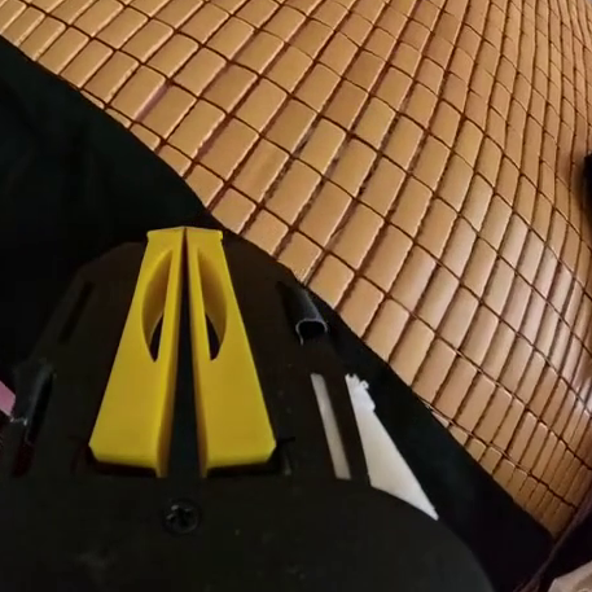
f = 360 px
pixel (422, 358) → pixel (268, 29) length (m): 0.273
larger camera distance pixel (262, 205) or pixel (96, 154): pixel (262, 205)
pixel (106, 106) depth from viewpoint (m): 0.202
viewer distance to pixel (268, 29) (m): 0.242
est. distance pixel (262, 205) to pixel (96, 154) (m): 0.111
